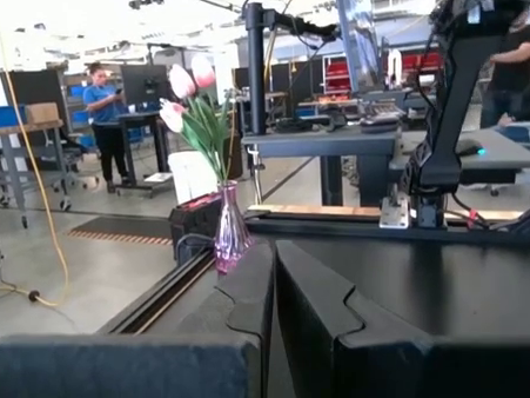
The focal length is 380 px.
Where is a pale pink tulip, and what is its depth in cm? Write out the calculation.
Pixel: (182, 85)
Edge pixels: (172, 65), (188, 96)
Size in the image = √((188 - 172)² + (96 - 65)²) = 35 px
Physical size ≈ 5.4 cm
Distance = focal length × physical size / size in the image = 380 × 5.4 / 35 = 58.6 cm
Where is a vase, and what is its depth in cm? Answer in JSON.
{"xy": [232, 233], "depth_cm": 62.1}
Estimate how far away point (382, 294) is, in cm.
52.3
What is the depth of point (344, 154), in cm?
106.1
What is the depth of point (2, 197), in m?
4.30
